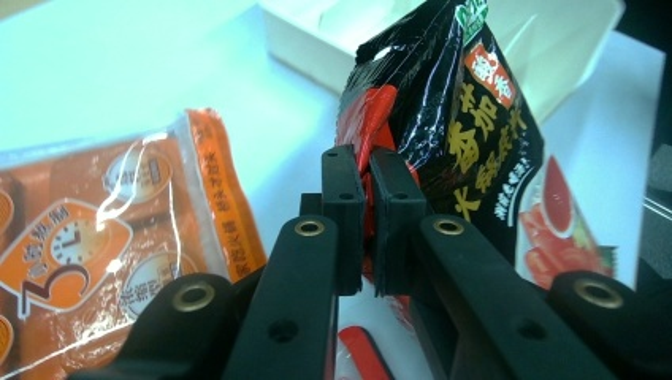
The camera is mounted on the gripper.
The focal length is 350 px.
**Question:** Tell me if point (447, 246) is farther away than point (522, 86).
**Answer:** No.

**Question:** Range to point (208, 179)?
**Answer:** Approx. 0.215 m.

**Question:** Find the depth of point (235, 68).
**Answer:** Approx. 0.284 m.

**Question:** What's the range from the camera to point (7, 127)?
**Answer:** Approx. 0.226 m.

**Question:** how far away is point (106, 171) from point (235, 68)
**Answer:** Approx. 0.135 m.

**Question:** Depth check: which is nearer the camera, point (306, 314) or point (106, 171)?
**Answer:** Point (306, 314).

